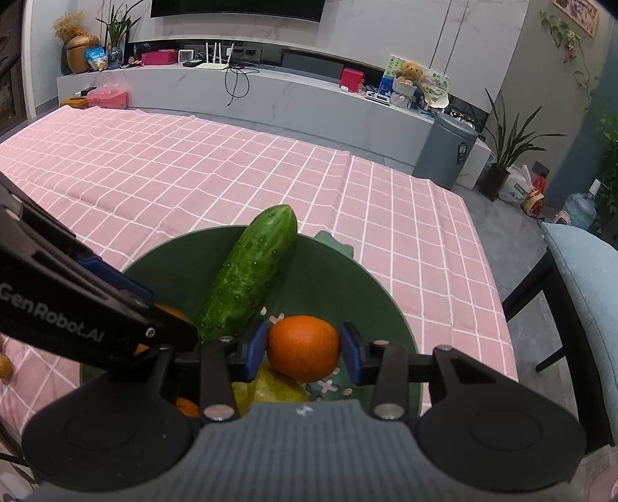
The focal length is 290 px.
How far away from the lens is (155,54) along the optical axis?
4.808 feet

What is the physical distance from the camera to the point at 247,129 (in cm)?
53.3

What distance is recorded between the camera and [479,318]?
29.6 centimetres

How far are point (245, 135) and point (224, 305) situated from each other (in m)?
0.431

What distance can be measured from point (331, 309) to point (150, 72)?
205.8 centimetres

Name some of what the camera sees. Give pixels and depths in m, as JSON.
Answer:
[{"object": "grey bin", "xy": [446, 149], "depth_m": 1.260}, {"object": "cucumber", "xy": [247, 270], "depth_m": 0.174}, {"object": "yellow fruit", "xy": [270, 388], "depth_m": 0.140}, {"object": "green colander bowl", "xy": [347, 278], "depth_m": 0.206}]

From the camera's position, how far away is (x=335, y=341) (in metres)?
0.139

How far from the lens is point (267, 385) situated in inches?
5.58

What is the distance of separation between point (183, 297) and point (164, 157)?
0.314 metres

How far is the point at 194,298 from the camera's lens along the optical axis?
0.697 feet

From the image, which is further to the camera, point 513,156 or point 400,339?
point 513,156

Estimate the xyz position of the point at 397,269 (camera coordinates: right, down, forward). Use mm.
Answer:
(108, 11, 326)

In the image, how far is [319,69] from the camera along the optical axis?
61.55 inches

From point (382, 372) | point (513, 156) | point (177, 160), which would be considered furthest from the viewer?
point (513, 156)

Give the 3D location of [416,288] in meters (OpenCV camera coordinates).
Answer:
(0.126, 0.032, 0.311)

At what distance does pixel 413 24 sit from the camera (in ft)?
3.911

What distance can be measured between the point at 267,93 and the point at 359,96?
20.45 inches

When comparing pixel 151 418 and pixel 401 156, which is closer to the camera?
pixel 151 418
